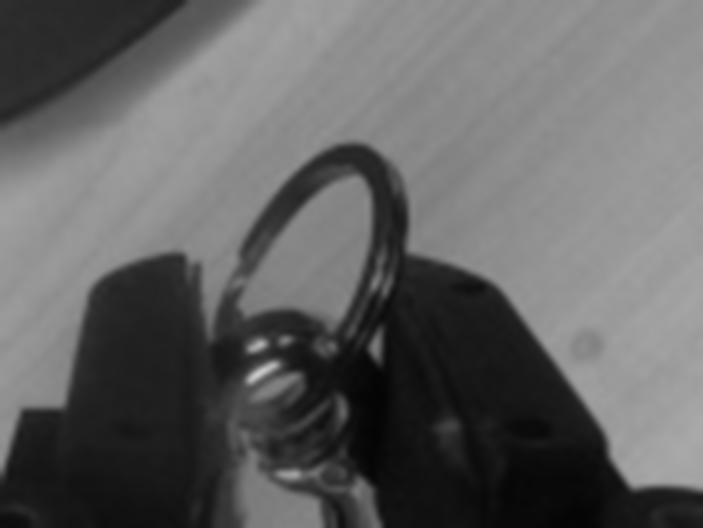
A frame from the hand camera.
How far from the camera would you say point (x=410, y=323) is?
3.8 inches
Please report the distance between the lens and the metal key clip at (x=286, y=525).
7.8 inches
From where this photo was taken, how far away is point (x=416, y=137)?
8.0 inches
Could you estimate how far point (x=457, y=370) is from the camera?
3.5 inches
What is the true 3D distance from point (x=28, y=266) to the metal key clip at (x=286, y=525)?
2.5 inches
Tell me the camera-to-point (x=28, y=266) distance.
7.2 inches
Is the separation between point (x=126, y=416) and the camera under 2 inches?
no
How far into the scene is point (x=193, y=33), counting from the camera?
7.4 inches
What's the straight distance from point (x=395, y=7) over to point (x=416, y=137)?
0.9 inches
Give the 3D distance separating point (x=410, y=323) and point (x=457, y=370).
0.4 inches
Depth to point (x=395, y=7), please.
7.8 inches
